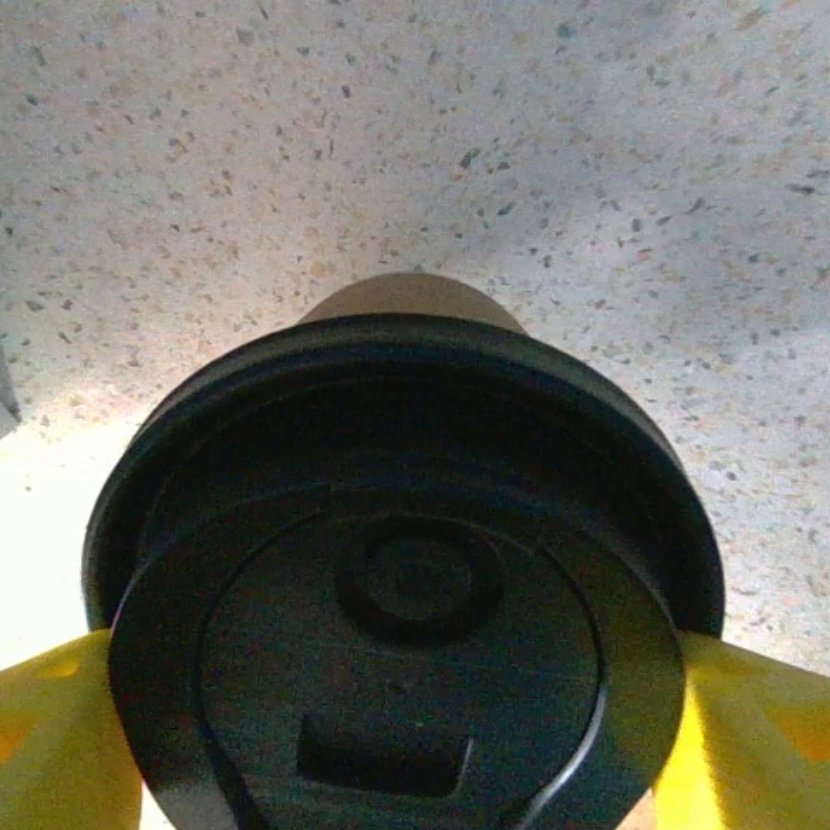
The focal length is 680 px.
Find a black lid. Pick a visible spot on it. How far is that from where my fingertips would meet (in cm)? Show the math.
Where the fingertips would meet: at (398, 673), depth ~ 9.3 cm
Black lid: at (407, 554), depth ~ 8.0 cm
Ahead = object depth - fingertip depth = 8.0 - 9.3 = -1.3 cm
Right of the fingertips ~ 0.1 cm
Down from the fingertips ~ -1.9 cm
Straight-line distance = sqrt(ahead**2 + right**2 + down**2) = sqrt((-1.3)**2 + 0.1**2 + (-1.9)**2) = 2.3 cm
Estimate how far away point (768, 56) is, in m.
0.16
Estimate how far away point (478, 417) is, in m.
0.08
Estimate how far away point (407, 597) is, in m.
0.08
